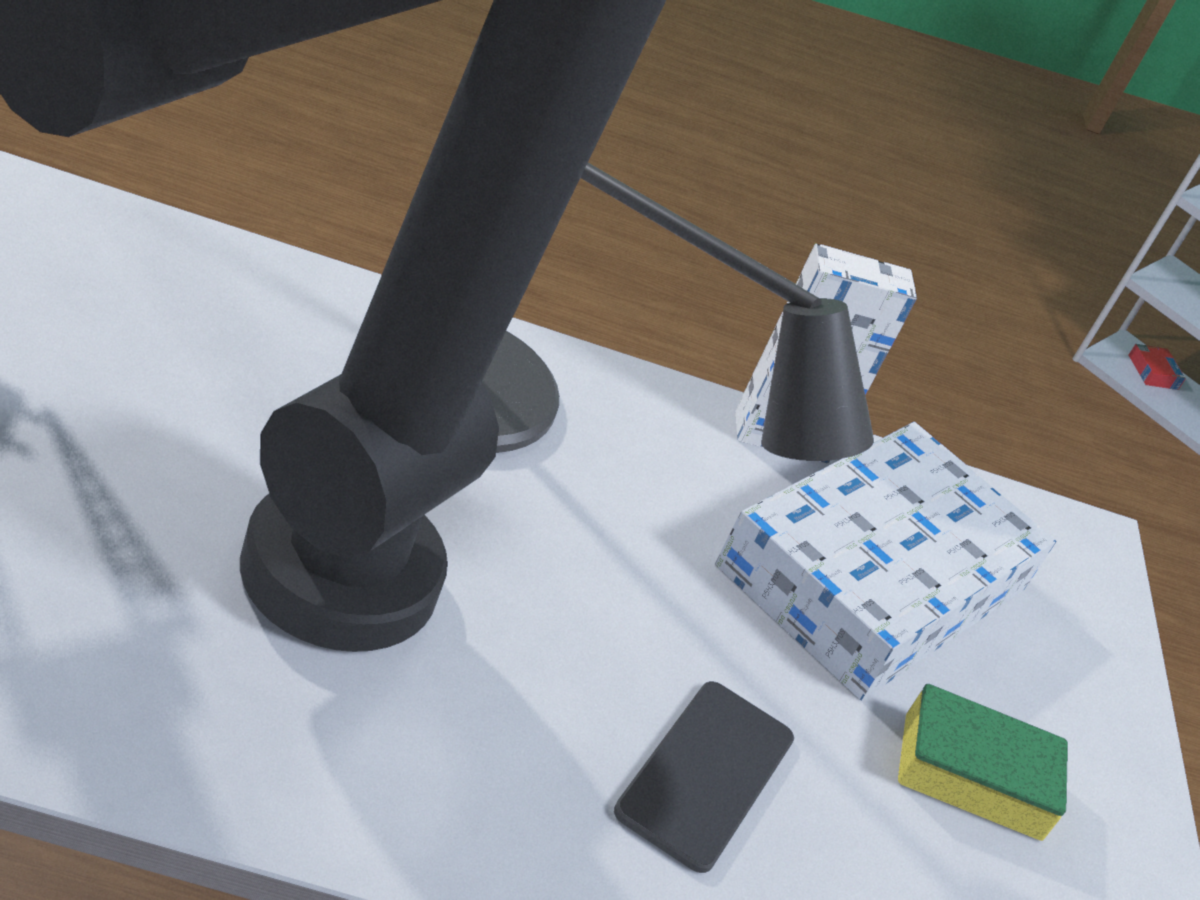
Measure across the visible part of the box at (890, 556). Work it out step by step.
Actual size ≈ 16.5 cm
Edges: (806, 478), (967, 628)
Size in the image = √((967 - 806)² + (628 - 478)²) = 220 px
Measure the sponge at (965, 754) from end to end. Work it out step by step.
Actual size ≈ 11.6 cm
Edges: (904, 729), (1066, 795)
Size in the image = √((1066 - 904)² + (795 - 729)²) = 175 px
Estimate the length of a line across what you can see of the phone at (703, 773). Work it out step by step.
Actual size ≈ 7.2 cm
Edges: (659, 744), (751, 805)
Size in the image = √((751 - 659)² + (805 - 744)²) = 110 px
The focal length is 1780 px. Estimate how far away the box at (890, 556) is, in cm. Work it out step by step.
Distance = focal length · actual size / size in the image = 1780 · 16.5 / 220 = 133.5 cm
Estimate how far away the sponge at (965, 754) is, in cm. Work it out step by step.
Distance = focal length · actual size / size in the image = 1780 · 11.6 / 175 = 118.0 cm
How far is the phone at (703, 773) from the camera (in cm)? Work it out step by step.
Distance = focal length · actual size / size in the image = 1780 · 7.2 / 110 = 116.5 cm
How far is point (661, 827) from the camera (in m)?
1.12
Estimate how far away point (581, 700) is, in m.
1.19
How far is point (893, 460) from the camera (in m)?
1.40
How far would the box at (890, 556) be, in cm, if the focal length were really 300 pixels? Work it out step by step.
Distance = focal length · actual size / size in the image = 300 · 16.5 / 220 = 22.5 cm
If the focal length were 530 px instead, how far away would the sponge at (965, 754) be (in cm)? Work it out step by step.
Distance = focal length · actual size / size in the image = 530 · 11.6 / 175 = 35.1 cm
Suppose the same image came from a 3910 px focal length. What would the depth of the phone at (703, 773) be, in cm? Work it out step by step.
Distance = focal length · actual size / size in the image = 3910 · 7.2 / 110 = 255.9 cm
